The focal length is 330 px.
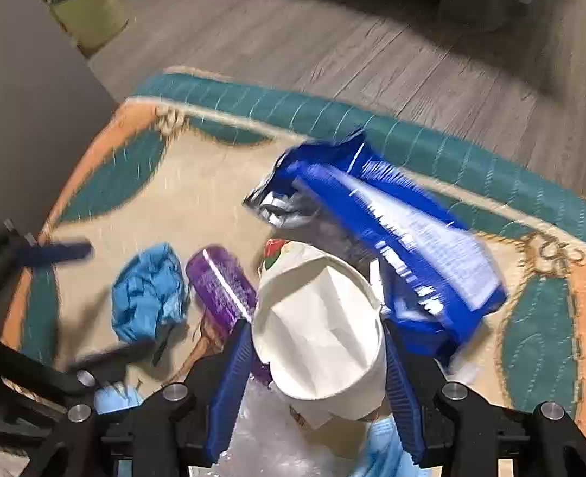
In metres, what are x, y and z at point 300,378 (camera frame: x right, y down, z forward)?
(0.002, 0.047, 0.106)

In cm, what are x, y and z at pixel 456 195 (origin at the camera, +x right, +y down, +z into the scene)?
(10.6, -2.9, 19.9)

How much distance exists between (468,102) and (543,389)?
536mm

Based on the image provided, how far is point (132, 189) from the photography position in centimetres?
27.1

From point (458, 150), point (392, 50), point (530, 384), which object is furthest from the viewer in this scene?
point (392, 50)

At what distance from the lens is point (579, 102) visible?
18.82 inches

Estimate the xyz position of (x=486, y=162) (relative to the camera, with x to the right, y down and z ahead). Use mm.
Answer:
(131, -53, 197)

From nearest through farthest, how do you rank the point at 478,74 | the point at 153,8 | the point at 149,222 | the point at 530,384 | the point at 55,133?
the point at 530,384 → the point at 149,222 → the point at 55,133 → the point at 478,74 → the point at 153,8

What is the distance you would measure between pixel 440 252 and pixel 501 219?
0.079m

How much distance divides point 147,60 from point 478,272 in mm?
942

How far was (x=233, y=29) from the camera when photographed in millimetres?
730

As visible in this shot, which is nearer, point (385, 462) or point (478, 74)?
point (385, 462)

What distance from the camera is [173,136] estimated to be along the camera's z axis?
0.276 meters

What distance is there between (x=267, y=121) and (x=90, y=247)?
0.541 ft

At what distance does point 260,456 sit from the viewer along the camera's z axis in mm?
133

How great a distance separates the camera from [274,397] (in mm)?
152

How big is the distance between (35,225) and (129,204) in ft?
0.908

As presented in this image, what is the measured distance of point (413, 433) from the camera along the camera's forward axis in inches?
2.51

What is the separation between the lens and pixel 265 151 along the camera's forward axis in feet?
0.815

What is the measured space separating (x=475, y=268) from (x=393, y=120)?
0.136 m

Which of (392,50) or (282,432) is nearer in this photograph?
(282,432)

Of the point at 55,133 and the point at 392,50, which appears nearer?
the point at 55,133

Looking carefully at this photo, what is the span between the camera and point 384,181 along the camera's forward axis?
0.611 feet
